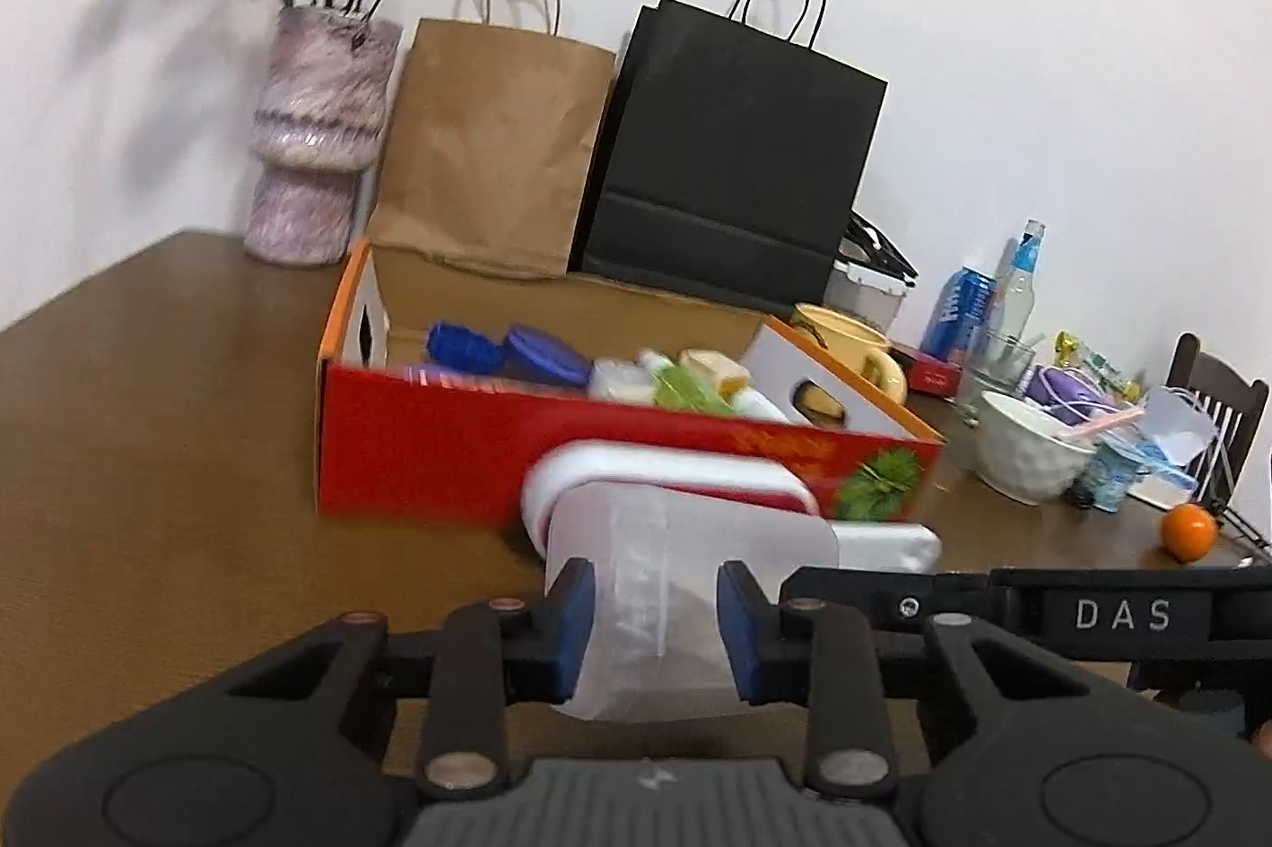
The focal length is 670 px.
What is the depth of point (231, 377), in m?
0.330
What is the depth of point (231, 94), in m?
0.554
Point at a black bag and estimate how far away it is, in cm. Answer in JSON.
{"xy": [735, 138], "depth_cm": 59.9}
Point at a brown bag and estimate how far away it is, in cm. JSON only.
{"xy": [495, 109], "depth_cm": 58.3}
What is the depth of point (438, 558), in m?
0.256
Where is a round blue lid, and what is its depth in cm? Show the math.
Location: (545, 352)
Edges: (508, 331), (588, 378)
Size in the image = sqrt((588 - 508)**2 + (378 - 331)**2) = 93 px
Physical size ~ 6.3 cm
Depth = focal length * physical size / size in the image = 670 * 6.3 / 93 = 45.4 cm
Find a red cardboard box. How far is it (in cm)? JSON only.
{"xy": [401, 445], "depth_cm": 24.8}
